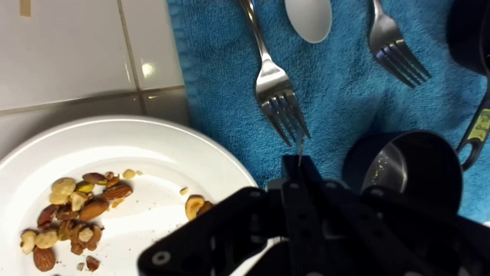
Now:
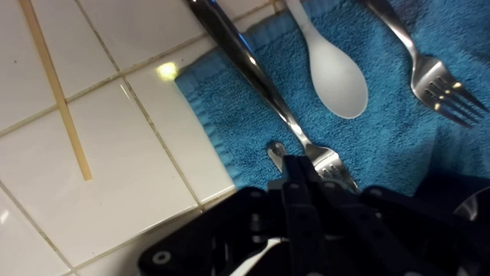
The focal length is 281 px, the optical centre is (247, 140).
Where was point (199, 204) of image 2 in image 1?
[138, 88]
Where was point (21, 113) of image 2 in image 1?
out of view
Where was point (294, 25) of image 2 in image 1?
out of view
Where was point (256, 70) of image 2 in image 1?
out of view
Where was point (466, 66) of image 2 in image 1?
[418, 37]
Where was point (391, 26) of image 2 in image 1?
out of view
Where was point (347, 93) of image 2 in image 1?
[313, 18]
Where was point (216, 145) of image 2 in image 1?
[175, 29]
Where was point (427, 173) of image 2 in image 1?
[368, 129]
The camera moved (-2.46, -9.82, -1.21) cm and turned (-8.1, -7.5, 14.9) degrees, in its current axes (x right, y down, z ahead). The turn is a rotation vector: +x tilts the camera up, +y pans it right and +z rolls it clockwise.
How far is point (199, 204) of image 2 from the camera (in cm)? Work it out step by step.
Match in image 1: (138, 88)
Lens distortion: small
With the camera's turn undone = (138, 88) rotated by (8.1, 7.5, -14.9) degrees = (161, 74)
Parallax in y = 74 - 204 = -130 px
Pixels from centre = 74 - 140 = -66 px
Depth = (focal length · move down - pixels from centre · move ahead) / parallax = (281 · (-9.82) - (-66) · (-1.21)) / (-130) = (-2759.42 - 79.86) / (-130) = -2839.28 / (-130) = 21.8 cm
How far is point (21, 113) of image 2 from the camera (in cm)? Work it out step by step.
Match in image 1: out of view, so can't triangulate
Estimated depth ≈ 18.5 cm
